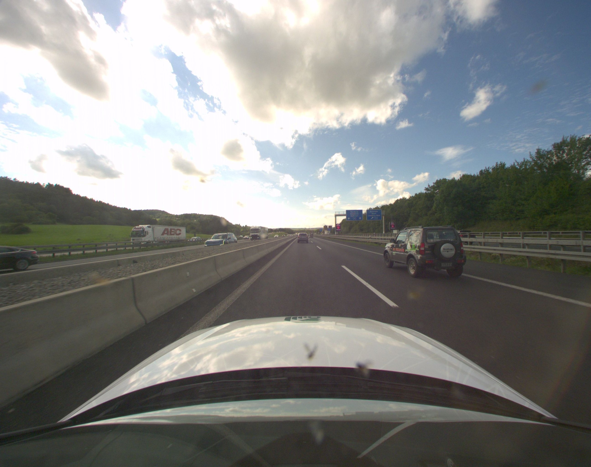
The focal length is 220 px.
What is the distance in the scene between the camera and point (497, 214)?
37.2 metres

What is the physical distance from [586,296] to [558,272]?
13.3 ft

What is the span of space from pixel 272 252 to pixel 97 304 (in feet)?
48.4

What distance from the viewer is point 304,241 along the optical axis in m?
36.3

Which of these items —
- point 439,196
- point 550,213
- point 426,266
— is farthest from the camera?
point 439,196

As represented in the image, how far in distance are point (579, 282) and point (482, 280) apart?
9.53ft

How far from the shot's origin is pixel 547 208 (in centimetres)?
2863

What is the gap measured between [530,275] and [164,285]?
36.3ft

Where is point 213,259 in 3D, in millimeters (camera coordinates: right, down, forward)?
(-2775, 882, 7136)

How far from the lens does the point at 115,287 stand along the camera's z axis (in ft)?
11.2

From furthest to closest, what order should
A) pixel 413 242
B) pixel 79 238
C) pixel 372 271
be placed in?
pixel 79 238, pixel 372 271, pixel 413 242

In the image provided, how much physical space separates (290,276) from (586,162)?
41.9m

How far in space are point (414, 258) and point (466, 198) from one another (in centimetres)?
4379

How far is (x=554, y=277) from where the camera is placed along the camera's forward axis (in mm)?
7114

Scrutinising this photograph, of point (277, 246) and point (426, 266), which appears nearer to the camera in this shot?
point (426, 266)

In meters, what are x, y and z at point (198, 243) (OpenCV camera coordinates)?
(-20.94, 2.33, 46.02)

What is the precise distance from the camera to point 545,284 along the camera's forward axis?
6299 millimetres

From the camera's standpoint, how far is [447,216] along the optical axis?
43.5 meters

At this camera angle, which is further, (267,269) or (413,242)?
(267,269)

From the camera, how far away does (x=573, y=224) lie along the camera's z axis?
974 inches

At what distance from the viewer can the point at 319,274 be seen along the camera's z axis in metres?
8.07

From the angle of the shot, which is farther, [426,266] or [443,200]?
[443,200]

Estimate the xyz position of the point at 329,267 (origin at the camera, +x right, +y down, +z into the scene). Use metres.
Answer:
(1.35, 1.57, 9.91)
